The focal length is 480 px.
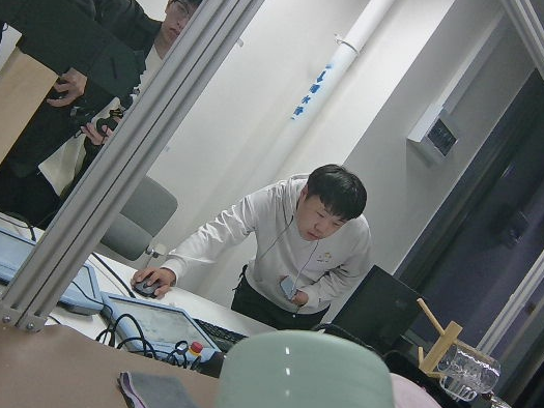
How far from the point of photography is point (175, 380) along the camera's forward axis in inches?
30.12

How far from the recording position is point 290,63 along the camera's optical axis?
9.248ft

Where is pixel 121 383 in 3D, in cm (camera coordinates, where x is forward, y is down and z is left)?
(67.1, 25.1, 21.0)

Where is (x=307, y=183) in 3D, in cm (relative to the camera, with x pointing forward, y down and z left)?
(149.8, -6.3, -10.9)

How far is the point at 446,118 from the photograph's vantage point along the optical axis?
279.3 cm

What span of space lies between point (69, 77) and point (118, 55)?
0.479 ft

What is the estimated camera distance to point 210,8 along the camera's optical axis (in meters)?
0.620

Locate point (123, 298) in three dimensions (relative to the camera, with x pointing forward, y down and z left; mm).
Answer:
(1166, 230, 360)

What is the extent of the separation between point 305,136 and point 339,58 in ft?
1.573

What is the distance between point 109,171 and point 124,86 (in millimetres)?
653

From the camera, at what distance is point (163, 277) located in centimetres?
145.1

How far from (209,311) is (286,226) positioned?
1.289ft

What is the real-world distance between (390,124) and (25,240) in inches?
81.48

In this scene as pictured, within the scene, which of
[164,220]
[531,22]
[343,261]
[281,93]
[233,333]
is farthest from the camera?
[281,93]

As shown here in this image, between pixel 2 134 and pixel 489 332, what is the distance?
1391mm

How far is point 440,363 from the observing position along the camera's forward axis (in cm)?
99.0

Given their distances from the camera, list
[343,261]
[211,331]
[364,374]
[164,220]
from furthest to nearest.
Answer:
[164,220]
[343,261]
[211,331]
[364,374]

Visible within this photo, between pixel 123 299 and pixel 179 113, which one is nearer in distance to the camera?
pixel 179 113

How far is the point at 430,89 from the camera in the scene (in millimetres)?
2757

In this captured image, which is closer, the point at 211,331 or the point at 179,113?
the point at 179,113

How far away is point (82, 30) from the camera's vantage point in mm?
1101

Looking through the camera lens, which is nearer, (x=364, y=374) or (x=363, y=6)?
(x=364, y=374)

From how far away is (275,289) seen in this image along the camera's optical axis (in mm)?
1821
